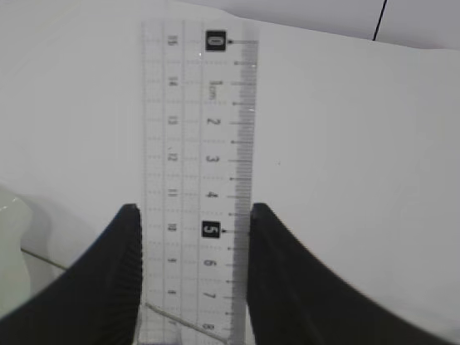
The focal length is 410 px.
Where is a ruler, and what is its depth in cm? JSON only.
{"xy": [198, 63], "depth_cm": 10.7}
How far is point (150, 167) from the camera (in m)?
0.11
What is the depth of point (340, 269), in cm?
32.4
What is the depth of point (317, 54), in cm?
64.4
